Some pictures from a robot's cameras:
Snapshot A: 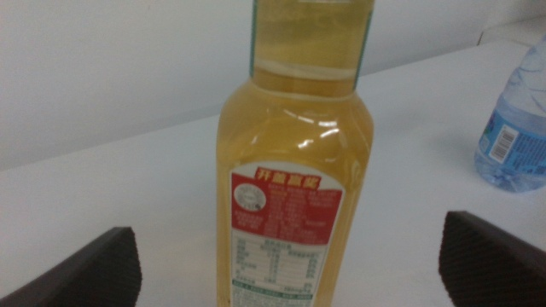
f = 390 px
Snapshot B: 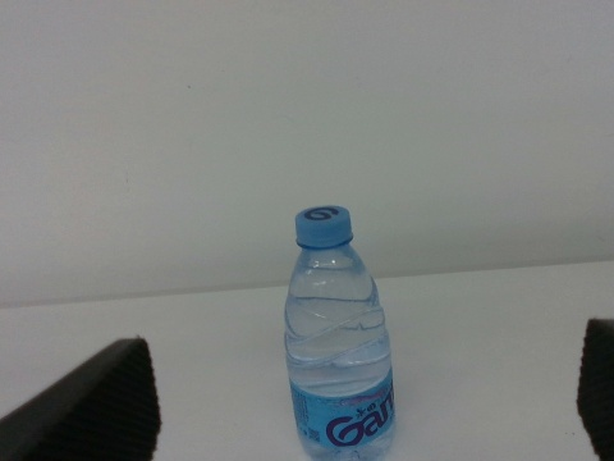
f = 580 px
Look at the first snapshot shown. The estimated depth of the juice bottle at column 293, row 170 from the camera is 133 mm.
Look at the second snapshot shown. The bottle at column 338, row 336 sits 319 mm from the camera.
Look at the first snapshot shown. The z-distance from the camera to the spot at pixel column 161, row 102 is 410 mm.
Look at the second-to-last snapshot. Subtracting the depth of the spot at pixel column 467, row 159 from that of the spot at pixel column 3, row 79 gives -49 mm.
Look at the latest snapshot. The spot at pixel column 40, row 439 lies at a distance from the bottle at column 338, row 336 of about 244 mm.
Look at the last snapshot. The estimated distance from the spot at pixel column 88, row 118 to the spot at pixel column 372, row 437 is 429 mm.
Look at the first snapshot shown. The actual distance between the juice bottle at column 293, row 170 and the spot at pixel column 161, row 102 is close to 311 mm.
